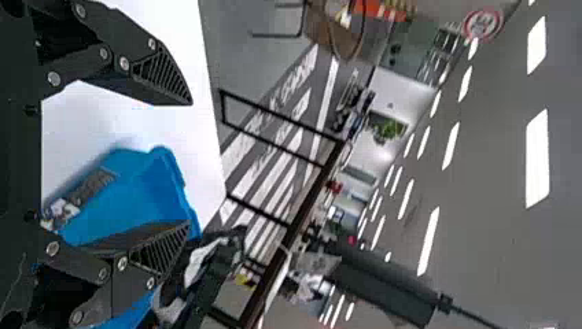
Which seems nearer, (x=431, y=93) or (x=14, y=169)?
(x=14, y=169)

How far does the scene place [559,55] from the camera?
361.5cm

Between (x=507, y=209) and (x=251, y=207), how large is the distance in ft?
9.689

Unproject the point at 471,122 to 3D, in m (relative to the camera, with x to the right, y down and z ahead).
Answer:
(3.464, -0.785, 5.673)

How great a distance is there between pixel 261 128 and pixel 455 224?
3.271 meters

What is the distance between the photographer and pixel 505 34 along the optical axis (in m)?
6.002

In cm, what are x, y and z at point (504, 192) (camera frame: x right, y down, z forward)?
(251.1, 34.5, 346.8)

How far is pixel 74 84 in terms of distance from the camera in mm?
325

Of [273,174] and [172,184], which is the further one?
[273,174]

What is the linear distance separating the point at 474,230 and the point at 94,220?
4294mm

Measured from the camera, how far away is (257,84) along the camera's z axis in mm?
2616

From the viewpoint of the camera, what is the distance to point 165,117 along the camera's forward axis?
0.489m

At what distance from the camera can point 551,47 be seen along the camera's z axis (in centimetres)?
391.1

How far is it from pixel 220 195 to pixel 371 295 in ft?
4.554

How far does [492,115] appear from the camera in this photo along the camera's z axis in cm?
483.8

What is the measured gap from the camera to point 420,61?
927.1 centimetres

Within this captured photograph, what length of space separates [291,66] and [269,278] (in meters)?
2.478

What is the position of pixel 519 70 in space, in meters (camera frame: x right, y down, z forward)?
(3.539, -1.444, 4.561)

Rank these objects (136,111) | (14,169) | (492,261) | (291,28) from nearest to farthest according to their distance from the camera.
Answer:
(14,169), (136,111), (291,28), (492,261)

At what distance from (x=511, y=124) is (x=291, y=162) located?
329.3cm

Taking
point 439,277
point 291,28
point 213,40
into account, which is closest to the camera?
point 213,40

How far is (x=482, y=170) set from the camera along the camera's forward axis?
4278mm

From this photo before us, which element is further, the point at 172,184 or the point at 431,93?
the point at 431,93
